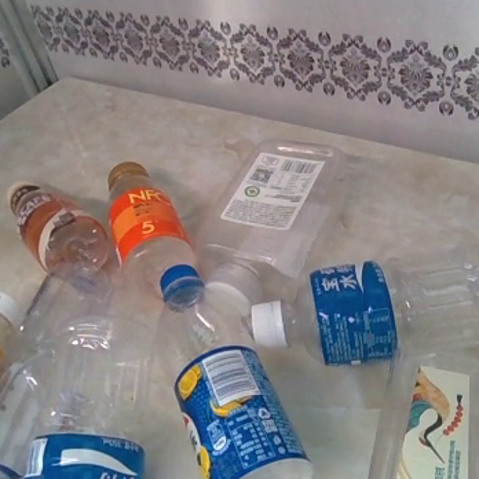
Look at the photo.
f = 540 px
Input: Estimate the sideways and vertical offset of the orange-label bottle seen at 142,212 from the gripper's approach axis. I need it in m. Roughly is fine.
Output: 0.07 m to the left, 0.13 m down.
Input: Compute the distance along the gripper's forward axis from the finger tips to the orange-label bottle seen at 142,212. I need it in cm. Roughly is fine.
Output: Approximately 32 cm.
